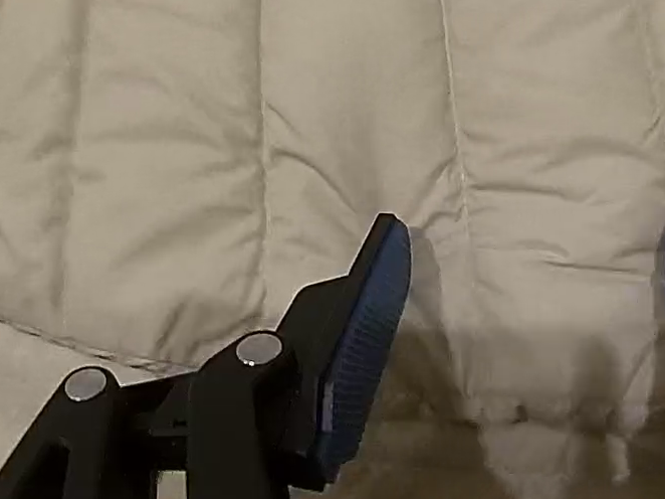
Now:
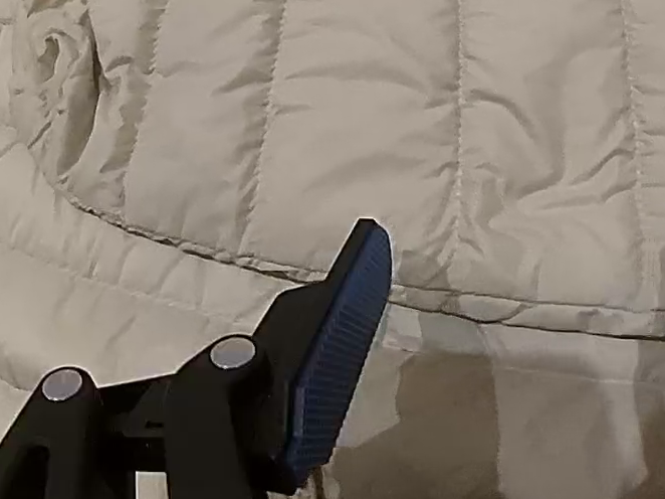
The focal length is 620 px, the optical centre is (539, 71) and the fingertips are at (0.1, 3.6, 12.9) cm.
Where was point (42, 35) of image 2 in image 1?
out of view
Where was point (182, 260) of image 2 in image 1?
[19, 339]
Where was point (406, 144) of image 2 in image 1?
[207, 213]
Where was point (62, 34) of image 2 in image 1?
out of view
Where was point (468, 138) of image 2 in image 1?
[275, 204]
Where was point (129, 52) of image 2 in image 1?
out of view
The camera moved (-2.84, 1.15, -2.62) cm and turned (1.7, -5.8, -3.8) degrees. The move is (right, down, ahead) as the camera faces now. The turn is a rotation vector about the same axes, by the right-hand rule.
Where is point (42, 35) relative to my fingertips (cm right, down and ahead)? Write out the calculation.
In image 1: out of view, so can't triangulate
Depth ≈ 15.3 cm
Right of the camera ≈ -16.1 cm
Down from the camera ≈ -1.2 cm
Offset = (right, down, depth) - fingertips = (-16.1, -1.2, 15.3) - (0.1, 3.6, 12.9) = (-16.2, -4.8, 2.4) cm
Would closing now pinch that exact spot? no
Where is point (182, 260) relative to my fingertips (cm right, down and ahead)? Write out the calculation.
In image 1: (19, 339)
Lens distortion: too large to triangulate
Depth ≈ 13.8 cm
Right of the camera ≈ -9.4 cm
Down from the camera ≈ 4.9 cm
Offset = (right, down, depth) - fingertips = (-9.4, 4.9, 13.8) - (0.1, 3.6, 12.9) = (-9.5, 1.3, 0.9) cm
Would closing now pinch that exact spot? no
